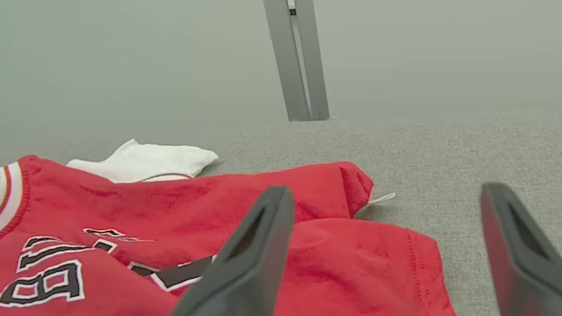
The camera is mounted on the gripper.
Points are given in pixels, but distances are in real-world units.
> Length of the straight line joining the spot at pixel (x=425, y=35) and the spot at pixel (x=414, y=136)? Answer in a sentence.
I get 0.355 m.
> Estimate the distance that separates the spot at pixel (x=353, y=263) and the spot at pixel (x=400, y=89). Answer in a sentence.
I'd say 0.599 m.
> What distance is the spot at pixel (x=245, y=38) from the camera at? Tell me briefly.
0.812 m from the camera.
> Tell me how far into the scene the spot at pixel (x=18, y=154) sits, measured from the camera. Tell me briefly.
Roughly 0.580 m.
